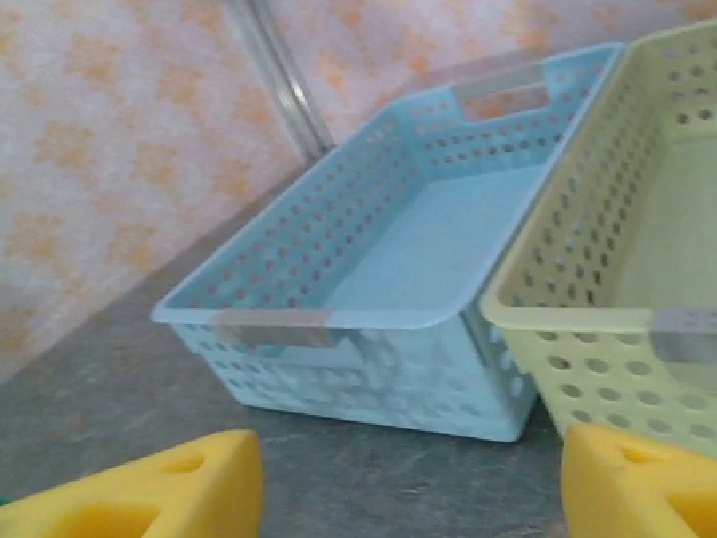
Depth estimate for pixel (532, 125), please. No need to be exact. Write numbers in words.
Forty-seven centimetres.
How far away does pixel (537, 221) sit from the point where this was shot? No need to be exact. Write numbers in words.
Twenty-seven centimetres.
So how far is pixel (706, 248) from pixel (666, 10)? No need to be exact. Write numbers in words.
Twenty centimetres.
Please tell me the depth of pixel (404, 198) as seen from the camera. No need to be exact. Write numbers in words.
Fifty-three centimetres.
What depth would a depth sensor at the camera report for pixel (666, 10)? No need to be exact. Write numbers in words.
Forty-two centimetres.
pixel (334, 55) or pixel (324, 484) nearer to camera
Pixel (324, 484).
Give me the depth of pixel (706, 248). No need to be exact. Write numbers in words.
Thirty-two centimetres.
